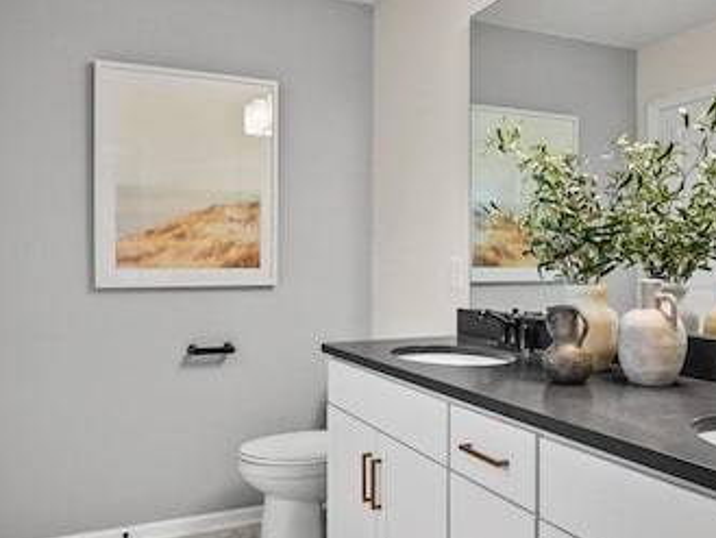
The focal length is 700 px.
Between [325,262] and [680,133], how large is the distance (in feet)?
6.01

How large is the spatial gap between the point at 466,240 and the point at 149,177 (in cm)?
134

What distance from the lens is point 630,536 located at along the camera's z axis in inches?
42.0

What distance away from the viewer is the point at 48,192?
2.78 meters

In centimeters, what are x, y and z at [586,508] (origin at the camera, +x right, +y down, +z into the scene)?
(38, 40, 116)

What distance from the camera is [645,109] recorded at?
1858 mm

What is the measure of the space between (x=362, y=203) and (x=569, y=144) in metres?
1.39

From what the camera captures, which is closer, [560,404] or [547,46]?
[560,404]

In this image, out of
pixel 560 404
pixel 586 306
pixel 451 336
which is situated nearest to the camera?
pixel 560 404

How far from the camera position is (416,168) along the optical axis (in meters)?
2.98

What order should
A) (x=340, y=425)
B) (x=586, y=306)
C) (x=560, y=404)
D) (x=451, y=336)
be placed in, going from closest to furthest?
(x=560, y=404) → (x=586, y=306) → (x=340, y=425) → (x=451, y=336)

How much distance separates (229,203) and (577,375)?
73.5 inches

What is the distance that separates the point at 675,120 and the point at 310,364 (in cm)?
198

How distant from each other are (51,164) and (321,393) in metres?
1.52

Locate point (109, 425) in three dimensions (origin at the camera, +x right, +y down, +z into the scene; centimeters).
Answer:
(-102, 65, 289)

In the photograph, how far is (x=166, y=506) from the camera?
2.98 metres

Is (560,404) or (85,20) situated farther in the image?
(85,20)

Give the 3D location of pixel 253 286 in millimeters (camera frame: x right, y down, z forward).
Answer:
(-464, 78, 3119)

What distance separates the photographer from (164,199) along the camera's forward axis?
294 centimetres

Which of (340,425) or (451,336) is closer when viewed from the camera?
(340,425)

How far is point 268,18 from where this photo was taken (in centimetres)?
317

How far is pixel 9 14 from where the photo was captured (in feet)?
8.91

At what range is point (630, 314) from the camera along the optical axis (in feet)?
5.28
